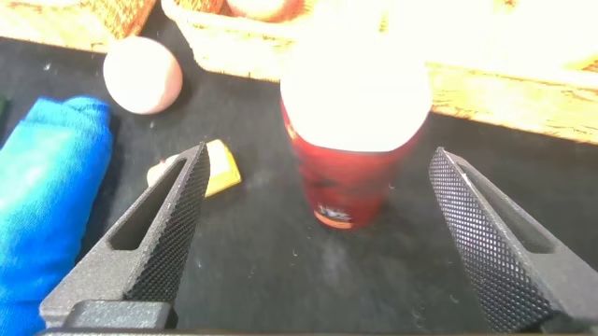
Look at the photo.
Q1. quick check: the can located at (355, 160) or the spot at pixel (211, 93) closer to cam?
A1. The can located at (355, 160).

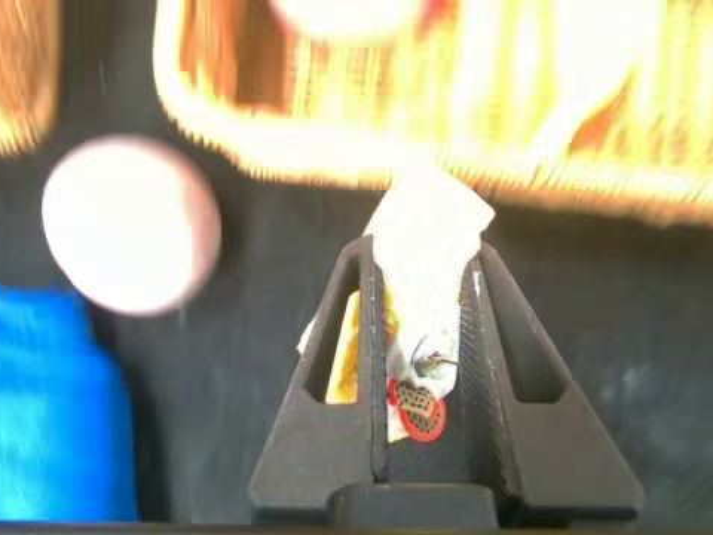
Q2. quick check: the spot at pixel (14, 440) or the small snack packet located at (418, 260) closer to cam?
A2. The small snack packet located at (418, 260).

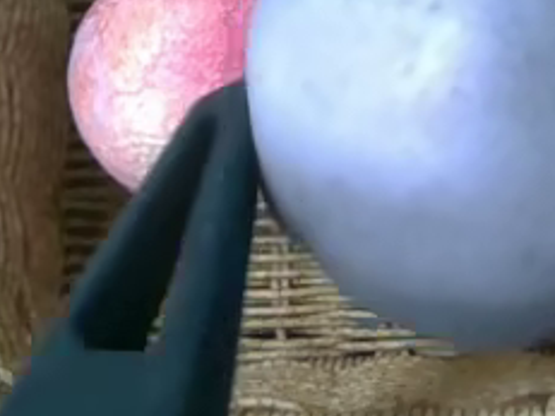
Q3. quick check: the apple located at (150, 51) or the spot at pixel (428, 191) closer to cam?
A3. The spot at pixel (428, 191).

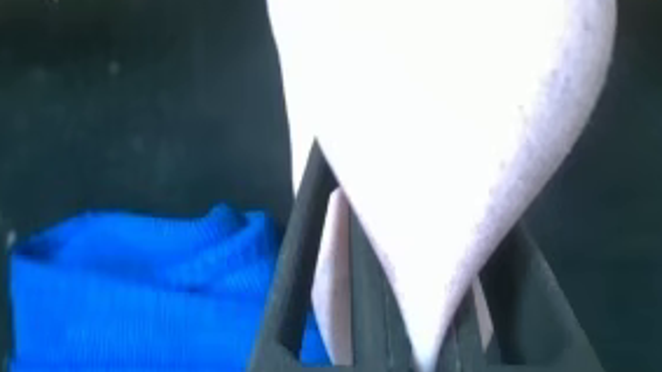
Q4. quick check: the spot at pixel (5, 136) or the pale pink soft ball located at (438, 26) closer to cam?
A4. The pale pink soft ball located at (438, 26).

